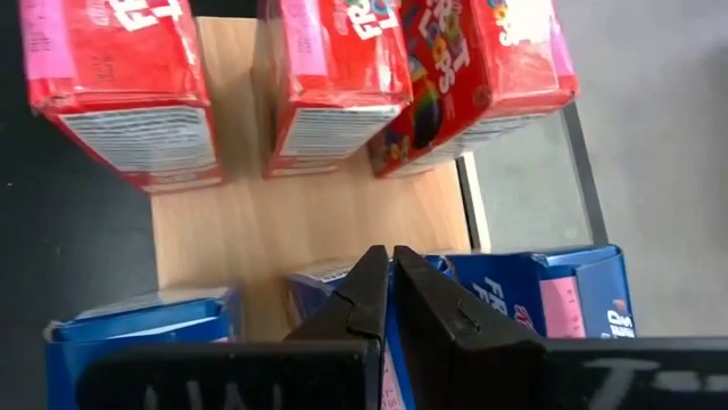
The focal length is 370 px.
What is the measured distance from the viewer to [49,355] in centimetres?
8.5

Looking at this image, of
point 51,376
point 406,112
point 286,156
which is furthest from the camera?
point 406,112

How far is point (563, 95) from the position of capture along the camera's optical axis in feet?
0.47

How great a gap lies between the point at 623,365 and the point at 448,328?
0.03m

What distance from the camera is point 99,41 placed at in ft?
0.32

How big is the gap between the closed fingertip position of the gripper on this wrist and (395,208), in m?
0.14

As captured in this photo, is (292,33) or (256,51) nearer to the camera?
(292,33)

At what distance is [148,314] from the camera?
9.3 cm

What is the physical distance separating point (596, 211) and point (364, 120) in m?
1.60

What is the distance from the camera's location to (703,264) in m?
1.57

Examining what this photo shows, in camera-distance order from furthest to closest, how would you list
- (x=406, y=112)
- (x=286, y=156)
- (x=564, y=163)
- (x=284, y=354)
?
1. (x=564, y=163)
2. (x=406, y=112)
3. (x=286, y=156)
4. (x=284, y=354)

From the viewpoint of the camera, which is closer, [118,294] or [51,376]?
[51,376]

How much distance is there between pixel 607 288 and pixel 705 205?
6.800 feet

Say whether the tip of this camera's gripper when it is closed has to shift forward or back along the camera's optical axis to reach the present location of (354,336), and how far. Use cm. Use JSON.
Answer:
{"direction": "back", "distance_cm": 5.0}

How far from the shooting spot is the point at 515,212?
1.33 m

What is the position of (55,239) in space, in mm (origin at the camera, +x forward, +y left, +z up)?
(227, 190, -23)

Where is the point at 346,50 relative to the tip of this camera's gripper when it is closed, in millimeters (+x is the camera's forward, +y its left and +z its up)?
(10, 16, 67)

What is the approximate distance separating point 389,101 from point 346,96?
0.63 inches

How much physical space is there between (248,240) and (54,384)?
0.440 feet

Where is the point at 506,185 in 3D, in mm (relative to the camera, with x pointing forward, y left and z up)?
(1336, -522, 65)

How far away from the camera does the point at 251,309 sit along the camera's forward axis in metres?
0.21

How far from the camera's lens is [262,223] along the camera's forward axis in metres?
0.22

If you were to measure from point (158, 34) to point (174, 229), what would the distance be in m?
0.13

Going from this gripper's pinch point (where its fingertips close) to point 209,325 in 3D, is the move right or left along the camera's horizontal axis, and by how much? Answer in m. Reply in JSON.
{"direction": "left", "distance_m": 0.050}

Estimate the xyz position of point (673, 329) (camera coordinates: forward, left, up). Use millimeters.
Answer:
(1466, -1248, -507)

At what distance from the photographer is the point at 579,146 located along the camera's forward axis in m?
1.47
